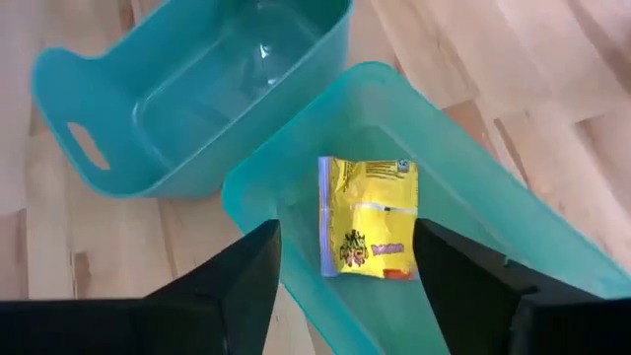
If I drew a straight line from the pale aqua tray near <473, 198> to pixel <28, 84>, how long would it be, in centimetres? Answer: about 42.6 cm
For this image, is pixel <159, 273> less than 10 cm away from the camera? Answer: no
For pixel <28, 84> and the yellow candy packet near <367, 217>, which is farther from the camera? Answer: pixel <28, 84>
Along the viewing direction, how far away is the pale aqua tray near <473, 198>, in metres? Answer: about 0.208 m
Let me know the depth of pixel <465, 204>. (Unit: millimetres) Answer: about 219 mm
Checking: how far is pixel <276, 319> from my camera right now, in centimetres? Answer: about 22.6 cm
